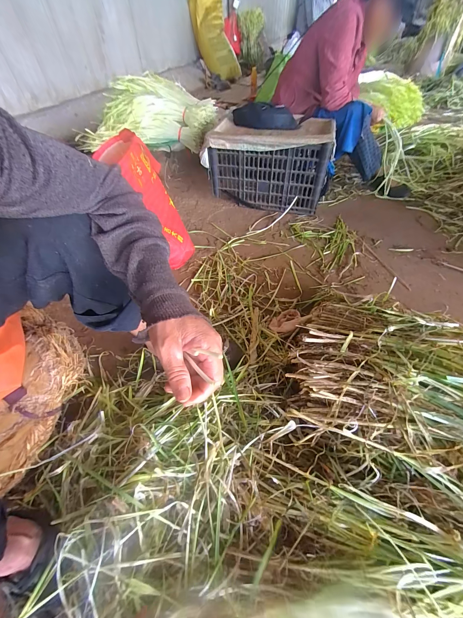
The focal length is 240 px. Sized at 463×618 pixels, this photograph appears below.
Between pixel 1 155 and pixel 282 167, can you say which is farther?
pixel 282 167

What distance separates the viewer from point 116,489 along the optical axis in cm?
40.5

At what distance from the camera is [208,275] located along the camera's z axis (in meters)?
0.875

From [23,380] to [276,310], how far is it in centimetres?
62.0

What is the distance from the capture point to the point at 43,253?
28.4 cm

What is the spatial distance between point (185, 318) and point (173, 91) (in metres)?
1.389

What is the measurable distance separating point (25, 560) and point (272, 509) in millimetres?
382

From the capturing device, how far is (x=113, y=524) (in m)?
0.376

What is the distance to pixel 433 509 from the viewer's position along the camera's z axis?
0.385 m

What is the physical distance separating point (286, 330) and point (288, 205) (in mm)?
714

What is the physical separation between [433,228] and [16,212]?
1.392 metres

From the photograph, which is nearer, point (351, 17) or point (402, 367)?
point (402, 367)

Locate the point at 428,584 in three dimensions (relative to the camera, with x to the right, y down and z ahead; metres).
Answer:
(0.279, 0.391, 0.347)

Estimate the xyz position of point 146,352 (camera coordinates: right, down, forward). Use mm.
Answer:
(-210, 106, 602)

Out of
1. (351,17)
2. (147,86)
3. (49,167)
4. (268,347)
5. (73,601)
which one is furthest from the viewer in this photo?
(147,86)

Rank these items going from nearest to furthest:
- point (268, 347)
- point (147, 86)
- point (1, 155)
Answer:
point (1, 155) → point (268, 347) → point (147, 86)

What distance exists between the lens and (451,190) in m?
1.178

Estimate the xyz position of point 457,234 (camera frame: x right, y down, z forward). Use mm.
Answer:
(950, -315, 1029)

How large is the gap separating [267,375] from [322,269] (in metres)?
0.485

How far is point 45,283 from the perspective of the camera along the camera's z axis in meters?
0.299

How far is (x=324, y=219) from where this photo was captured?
1.099 m

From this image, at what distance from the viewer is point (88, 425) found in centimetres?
50.8

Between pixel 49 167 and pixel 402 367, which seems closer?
pixel 49 167
